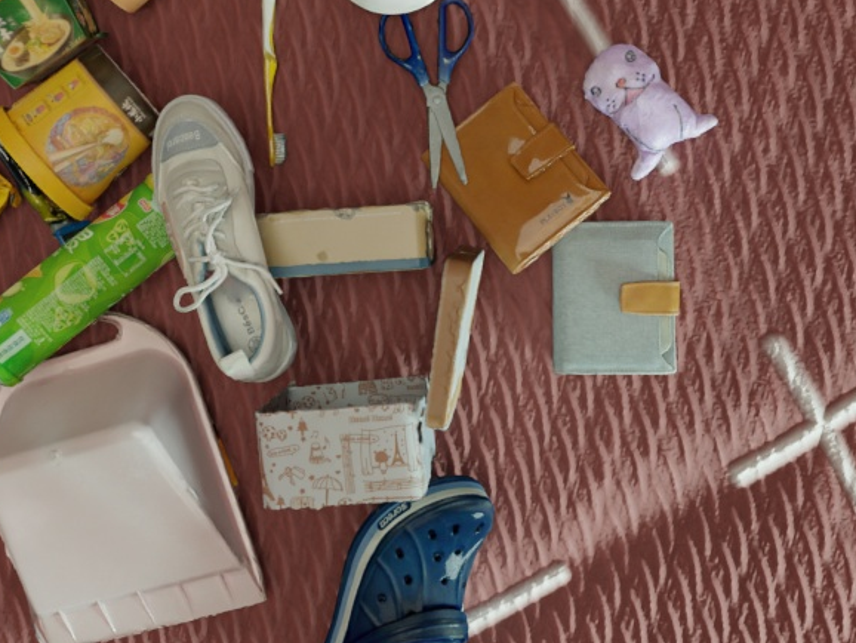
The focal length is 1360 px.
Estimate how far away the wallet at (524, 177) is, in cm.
114.8
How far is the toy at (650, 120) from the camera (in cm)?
114.0
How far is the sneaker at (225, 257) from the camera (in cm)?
108.2
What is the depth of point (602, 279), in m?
1.129
